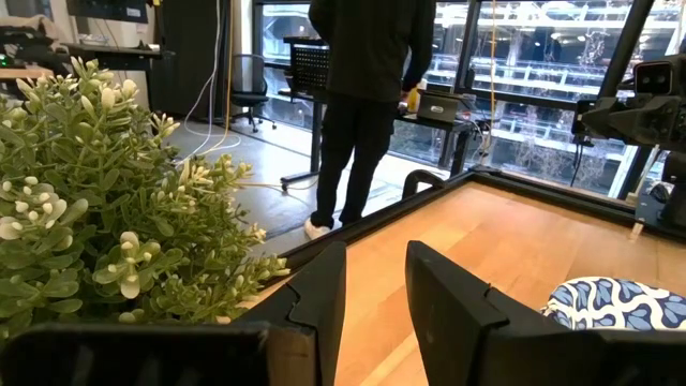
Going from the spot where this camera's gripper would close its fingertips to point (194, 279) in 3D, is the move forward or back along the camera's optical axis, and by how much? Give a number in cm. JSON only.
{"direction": "forward", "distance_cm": 6.6}

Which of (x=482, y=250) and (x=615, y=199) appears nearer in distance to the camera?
(x=482, y=250)

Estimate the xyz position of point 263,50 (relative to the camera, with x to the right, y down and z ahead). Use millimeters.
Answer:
(-1140, -2015, 4757)

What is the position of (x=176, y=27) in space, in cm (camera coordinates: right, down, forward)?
(-194.1, -194.5, 393.3)

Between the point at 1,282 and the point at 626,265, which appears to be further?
the point at 626,265

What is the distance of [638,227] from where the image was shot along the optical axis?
1.998 ft

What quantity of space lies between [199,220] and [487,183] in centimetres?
72.8

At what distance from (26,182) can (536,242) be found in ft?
1.946

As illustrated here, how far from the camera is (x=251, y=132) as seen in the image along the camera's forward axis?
4.621 meters

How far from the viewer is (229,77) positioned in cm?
443.9

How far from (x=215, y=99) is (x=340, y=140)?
10.833 feet

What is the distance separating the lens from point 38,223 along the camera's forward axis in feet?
0.370

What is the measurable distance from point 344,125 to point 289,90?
1213 mm

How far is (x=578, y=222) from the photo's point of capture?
2.073 ft

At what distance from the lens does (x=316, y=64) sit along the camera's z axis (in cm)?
251.0

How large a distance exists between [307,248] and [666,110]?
19.43 inches

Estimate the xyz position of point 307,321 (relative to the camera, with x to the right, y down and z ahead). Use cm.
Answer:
(-0.7, 2.1, 5.9)

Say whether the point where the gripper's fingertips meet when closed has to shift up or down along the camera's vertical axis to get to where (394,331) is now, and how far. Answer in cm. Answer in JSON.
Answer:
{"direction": "down", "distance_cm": 11.1}

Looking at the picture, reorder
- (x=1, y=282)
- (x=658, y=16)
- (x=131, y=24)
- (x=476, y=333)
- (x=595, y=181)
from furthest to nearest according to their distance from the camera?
(x=595, y=181) → (x=131, y=24) → (x=658, y=16) → (x=1, y=282) → (x=476, y=333)

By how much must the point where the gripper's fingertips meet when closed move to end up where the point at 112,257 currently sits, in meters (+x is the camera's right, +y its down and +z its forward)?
(-0.099, 0.004, 0.020)

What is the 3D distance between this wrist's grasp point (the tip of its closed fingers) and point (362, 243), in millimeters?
379

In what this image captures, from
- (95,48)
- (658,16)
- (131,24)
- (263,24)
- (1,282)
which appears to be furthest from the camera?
(263,24)

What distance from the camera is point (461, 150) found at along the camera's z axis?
233.8 cm

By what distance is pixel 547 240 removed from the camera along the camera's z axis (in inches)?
21.77

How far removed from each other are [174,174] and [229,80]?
187.48 inches

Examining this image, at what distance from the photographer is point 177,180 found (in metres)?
0.168

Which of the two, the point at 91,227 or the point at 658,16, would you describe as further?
the point at 658,16
